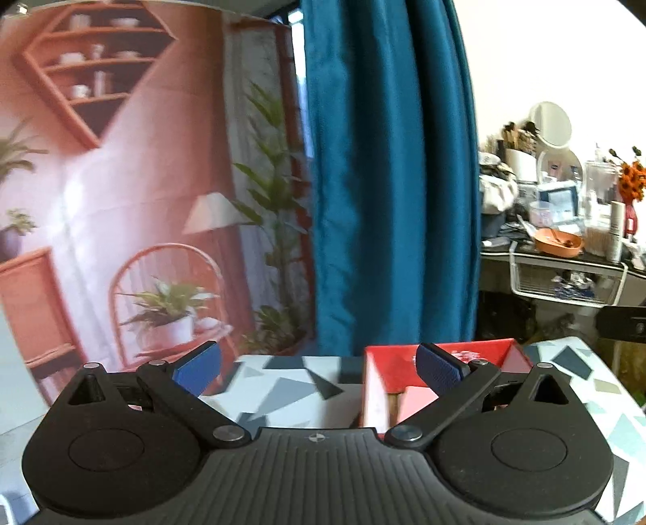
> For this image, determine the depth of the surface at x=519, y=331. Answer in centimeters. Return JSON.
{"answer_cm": 91.9}
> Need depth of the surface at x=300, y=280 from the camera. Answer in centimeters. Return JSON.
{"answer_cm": 129.8}
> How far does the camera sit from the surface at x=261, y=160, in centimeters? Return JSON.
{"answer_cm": 107.1}
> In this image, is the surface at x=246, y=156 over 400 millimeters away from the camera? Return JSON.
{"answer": true}
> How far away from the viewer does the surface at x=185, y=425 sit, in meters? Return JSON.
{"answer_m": 0.063}
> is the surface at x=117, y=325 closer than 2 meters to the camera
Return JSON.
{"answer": true}
